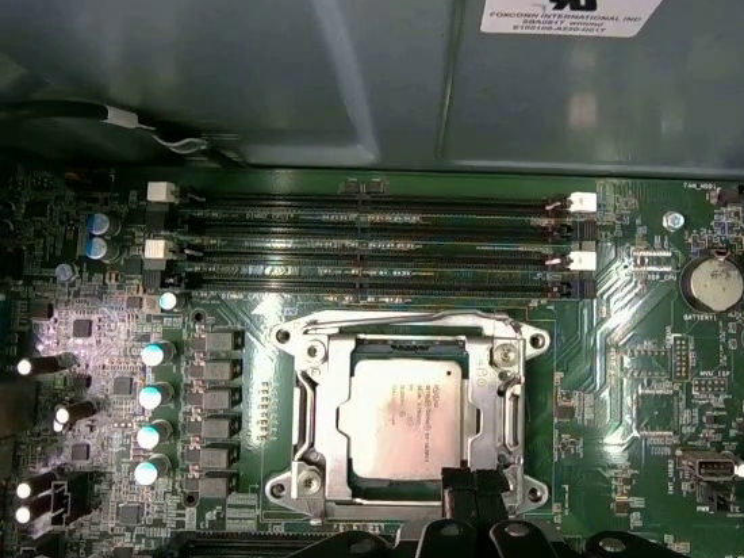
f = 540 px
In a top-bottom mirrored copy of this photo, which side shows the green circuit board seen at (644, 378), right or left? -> right
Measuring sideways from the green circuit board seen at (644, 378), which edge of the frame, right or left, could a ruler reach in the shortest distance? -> right
